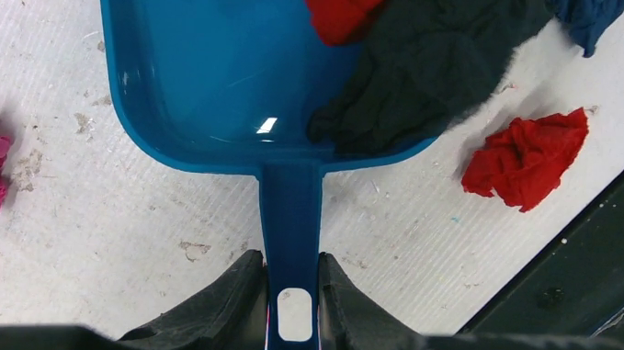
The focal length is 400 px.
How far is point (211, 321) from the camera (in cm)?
8.1
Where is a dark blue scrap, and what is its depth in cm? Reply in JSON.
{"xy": [586, 7], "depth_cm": 15.1}
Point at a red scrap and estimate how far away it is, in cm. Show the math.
Position in the image: (527, 154)
Endpoints: (496, 133), (563, 172)
Size in pixels = √((563 − 496)² + (172 − 133)²) = 78 px
Actual size ≈ 3.3 cm
Depth = focal length × actual size ÷ size in pixels = 400 × 3.3 ÷ 78 = 16.9 cm
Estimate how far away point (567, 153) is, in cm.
16.4
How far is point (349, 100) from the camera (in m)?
0.128
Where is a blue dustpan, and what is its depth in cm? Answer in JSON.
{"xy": [227, 71], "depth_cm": 15.2}
